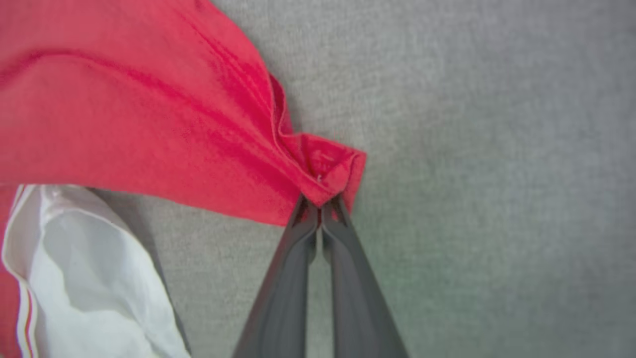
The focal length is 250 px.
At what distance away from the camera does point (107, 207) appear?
13.6 centimetres

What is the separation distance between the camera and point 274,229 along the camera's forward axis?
0.393 feet

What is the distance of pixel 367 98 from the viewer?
109 millimetres

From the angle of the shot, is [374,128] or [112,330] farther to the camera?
[112,330]

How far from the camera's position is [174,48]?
0.396 ft

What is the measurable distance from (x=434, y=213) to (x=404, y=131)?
0.039m

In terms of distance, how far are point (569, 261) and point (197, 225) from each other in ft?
0.560

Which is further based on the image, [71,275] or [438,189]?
[71,275]

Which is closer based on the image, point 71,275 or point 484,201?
point 484,201

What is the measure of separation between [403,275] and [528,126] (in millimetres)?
83

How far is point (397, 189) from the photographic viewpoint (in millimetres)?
110

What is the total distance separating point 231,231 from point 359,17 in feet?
0.392

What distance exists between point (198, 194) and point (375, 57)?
0.106m

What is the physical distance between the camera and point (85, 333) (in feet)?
0.443

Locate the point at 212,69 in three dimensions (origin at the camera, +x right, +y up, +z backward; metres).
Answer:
(-0.052, 0.053, -0.119)

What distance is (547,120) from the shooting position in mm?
97

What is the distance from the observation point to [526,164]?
99mm

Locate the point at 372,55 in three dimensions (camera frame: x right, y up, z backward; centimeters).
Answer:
(2.5, 5.4, -10.8)

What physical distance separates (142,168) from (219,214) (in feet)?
0.158

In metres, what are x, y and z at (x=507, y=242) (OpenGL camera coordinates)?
(0.081, -0.028, -0.101)

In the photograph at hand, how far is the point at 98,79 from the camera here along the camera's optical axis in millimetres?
129
